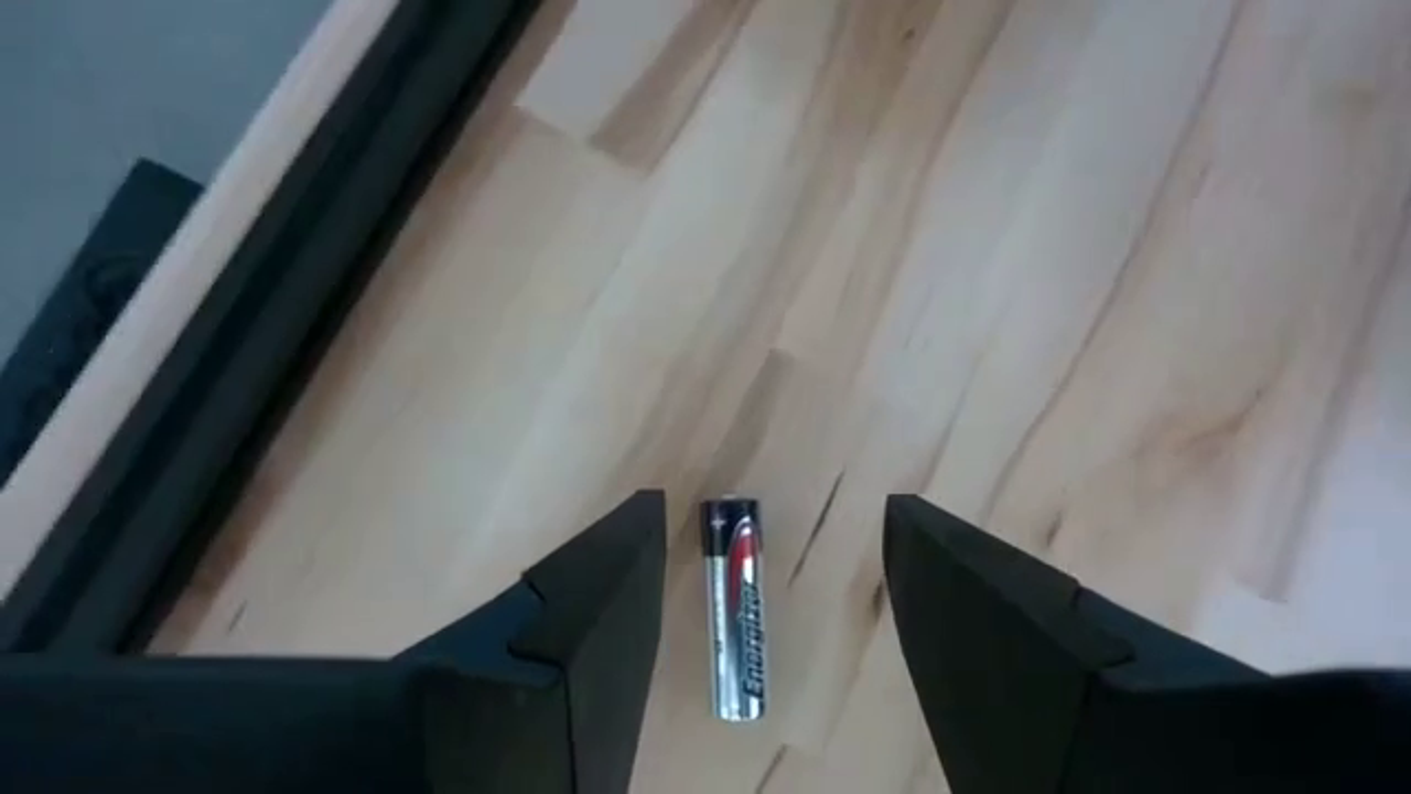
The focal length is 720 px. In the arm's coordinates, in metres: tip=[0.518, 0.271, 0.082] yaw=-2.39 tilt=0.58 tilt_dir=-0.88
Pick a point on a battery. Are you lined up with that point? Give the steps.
Battery: at (733, 541)
Where the gripper would land: (749, 543)
Error right in the picture ≈ -0.004 m
Error up in the picture ≈ 0.000 m
Picture right, in the arm's axes = (cos(yaw), sin(yaw)) = (cos(-2.39), sin(-2.39)) = (-0.731, -0.683)
Picture up, in the arm's axes = (-sin(yaw), cos(yaw)) = (0.683, -0.731)
Move = error right × picture right + error up × picture up = -0.004 × (-0.731, -0.683) + 0.000 × (0.683, -0.731) = (0.003, 0.003) m
Target = tip + move = (0.518, 0.271) + (0.003, 0.003) = (0.521, 0.274) m
Distance to move = √(0.003² + 0.003²) = 0.004 m
Lined up (within 0.02 m)? 0.004 < 0.02, so yes
